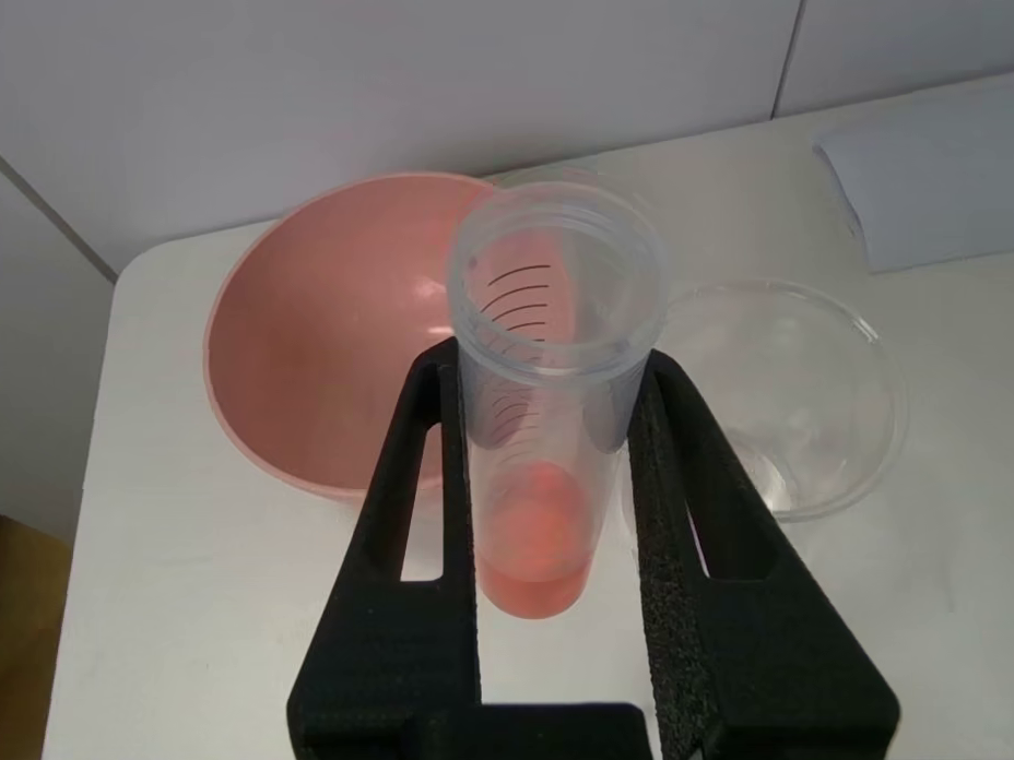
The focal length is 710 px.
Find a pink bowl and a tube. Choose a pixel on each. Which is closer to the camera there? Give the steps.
Pink bowl: at (308, 327), depth ≈ 33.0 cm
Tube: at (538, 458), depth ≈ 11.6 cm
Comparison: 11.6 < 33.0
Closer to the camera: tube
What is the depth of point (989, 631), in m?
0.262
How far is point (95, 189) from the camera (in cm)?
37.1
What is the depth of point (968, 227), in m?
0.339
